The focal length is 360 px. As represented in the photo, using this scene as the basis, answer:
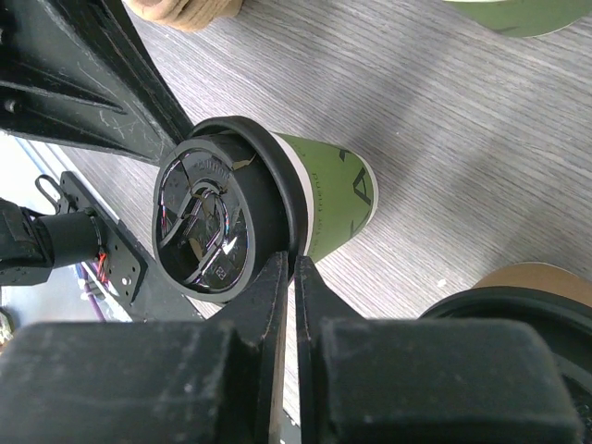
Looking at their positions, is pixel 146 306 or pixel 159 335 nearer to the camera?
pixel 159 335

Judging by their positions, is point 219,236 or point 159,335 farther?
point 219,236

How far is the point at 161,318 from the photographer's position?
412 millimetres

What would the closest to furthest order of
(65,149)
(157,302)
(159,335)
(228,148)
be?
(159,335)
(228,148)
(157,302)
(65,149)

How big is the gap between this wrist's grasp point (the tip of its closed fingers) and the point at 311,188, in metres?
0.033

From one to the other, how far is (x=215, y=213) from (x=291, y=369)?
8.20 inches

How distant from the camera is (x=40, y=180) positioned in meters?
0.549

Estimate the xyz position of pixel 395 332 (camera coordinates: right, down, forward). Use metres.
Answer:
(0.009, 0.010, 0.034)

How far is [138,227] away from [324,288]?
363mm

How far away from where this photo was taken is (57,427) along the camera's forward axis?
29mm

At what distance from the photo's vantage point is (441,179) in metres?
0.213

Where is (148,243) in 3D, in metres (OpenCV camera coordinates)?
(-0.168, 0.025, 0.407)

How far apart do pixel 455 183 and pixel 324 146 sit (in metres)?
0.082

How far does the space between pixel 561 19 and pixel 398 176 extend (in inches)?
4.20

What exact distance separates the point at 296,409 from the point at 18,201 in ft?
1.986

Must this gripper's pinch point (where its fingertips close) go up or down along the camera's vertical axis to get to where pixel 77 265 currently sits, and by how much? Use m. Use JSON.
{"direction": "down", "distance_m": 0.045}

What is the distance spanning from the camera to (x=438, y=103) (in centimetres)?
20.7

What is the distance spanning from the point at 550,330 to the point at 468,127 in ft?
0.414

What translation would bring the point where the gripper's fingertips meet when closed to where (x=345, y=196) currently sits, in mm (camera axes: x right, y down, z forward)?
(27, -31, 33)

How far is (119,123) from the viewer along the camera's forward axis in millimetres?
154

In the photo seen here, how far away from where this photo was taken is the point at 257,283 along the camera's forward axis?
0.109 meters

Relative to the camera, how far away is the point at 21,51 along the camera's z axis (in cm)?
13.5

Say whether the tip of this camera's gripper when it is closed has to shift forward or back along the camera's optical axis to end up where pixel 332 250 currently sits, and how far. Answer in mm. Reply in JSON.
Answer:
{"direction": "forward", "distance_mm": 37}

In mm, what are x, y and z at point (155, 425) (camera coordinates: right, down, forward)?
(-12, 17, 29)

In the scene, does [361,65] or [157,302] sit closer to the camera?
[361,65]

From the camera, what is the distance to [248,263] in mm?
139

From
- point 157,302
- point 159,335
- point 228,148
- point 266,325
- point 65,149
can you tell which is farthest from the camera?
point 65,149
